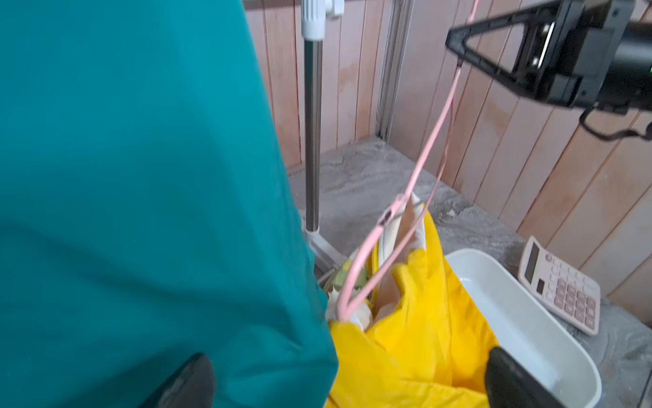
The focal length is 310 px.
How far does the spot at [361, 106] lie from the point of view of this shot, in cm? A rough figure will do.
83 cm

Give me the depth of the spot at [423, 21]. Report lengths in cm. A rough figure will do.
70 cm

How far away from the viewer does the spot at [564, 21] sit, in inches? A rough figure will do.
8 in

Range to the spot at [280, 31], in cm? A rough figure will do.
60 cm

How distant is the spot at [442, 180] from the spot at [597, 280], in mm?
392 mm

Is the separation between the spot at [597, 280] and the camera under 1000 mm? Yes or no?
yes

